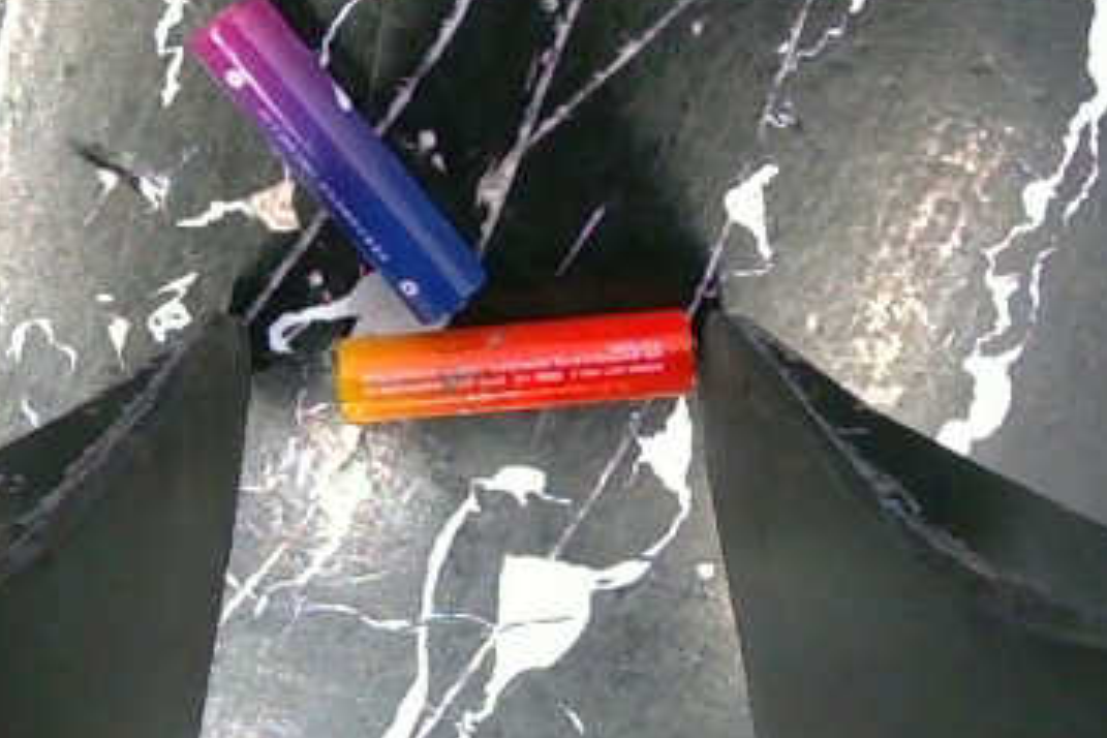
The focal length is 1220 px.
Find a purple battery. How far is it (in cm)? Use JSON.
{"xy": [249, 51], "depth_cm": 13.3}
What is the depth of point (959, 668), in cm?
6.8
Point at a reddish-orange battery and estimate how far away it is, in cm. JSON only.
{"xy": [587, 361], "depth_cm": 14.5}
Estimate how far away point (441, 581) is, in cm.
16.3
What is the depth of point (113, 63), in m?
0.143
